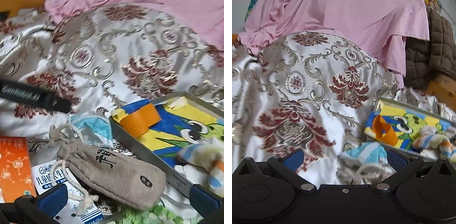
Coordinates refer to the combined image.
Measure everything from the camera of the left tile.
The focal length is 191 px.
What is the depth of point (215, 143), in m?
0.262
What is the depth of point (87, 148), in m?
0.220
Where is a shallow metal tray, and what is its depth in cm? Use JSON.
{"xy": [139, 146], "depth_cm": 28.4}
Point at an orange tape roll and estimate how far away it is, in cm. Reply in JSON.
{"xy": [139, 119], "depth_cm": 30.6}
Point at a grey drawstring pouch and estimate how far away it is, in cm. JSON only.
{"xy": [116, 174], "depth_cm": 19.1}
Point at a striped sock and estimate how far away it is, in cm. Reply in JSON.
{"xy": [221, 166], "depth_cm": 22.3}
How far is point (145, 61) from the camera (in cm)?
50.4
